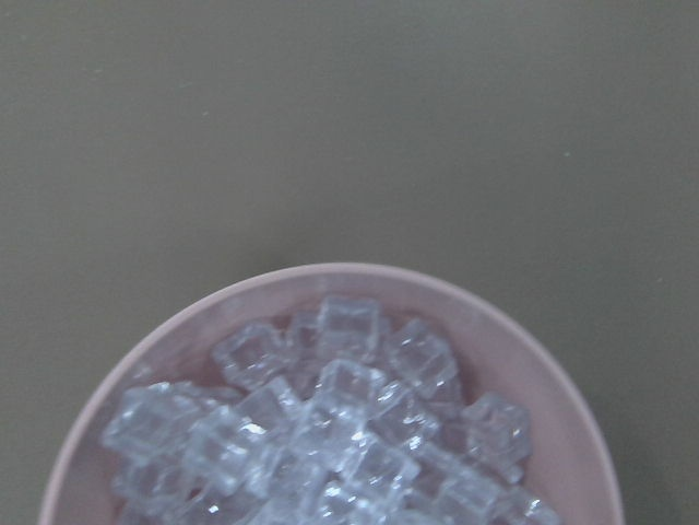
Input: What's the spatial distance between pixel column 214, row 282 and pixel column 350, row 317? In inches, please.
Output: Approx. 3.6 inches.
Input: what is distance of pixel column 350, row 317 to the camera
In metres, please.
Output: Approx. 0.216 metres.
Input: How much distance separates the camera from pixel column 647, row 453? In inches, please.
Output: Approx. 11.6 inches.
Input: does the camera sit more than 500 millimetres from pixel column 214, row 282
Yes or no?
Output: No.
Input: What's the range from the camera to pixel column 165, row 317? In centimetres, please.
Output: Approx. 26.4 centimetres.
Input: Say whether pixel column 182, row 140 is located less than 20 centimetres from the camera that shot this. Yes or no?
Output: No.
